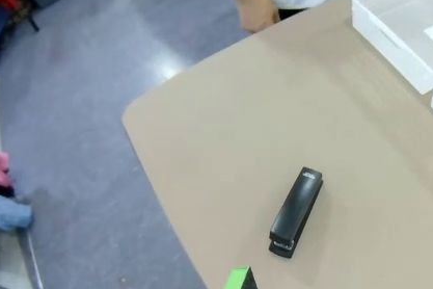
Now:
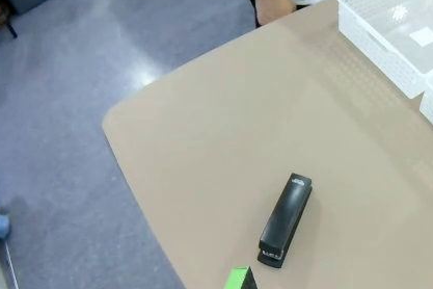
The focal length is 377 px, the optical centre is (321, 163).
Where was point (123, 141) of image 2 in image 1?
[142, 135]
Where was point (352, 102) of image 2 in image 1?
[364, 97]
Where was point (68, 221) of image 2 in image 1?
[89, 211]
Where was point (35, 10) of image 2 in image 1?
[57, 4]
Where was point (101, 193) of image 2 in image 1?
[122, 184]
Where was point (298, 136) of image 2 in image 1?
[311, 131]
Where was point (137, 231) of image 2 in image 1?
[158, 221]
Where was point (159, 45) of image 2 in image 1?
[180, 38]
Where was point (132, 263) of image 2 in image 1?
[152, 252]
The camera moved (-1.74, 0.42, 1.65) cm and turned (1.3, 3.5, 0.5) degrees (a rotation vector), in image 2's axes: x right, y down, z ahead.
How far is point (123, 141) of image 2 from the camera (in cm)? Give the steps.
Same point in image 1: (142, 135)
Lens distortion: too large to triangulate
Estimated depth ≈ 52.6 cm
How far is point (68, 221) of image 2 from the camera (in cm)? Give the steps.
Same point in image 1: (89, 211)
Lens distortion: too large to triangulate
Estimated depth ≈ 134.6 cm
